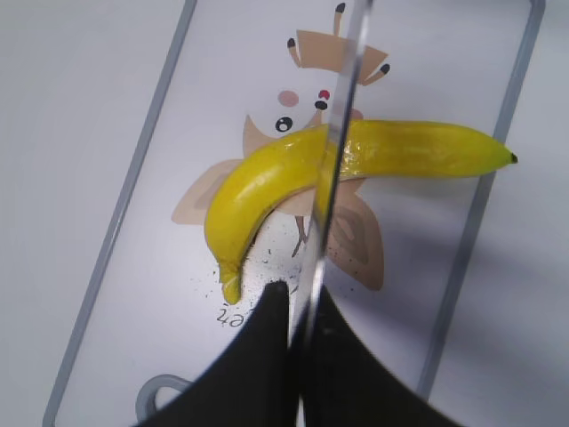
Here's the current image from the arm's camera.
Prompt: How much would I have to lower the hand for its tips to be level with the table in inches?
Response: I'd estimate 6.3 inches.

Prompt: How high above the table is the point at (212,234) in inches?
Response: It's 1.2 inches up.

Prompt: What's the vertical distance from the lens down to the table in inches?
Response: It's 11.0 inches up.

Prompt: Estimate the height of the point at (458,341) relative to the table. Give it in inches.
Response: It's 0.0 inches up.

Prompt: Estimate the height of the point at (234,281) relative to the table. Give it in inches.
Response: It's 0.7 inches up.

